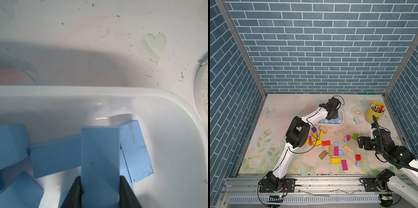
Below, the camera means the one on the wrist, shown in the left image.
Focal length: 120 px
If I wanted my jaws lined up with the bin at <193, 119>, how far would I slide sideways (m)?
Something like 0.073 metres right.

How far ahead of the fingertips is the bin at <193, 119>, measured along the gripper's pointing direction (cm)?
Estimated 1.7 centimetres.

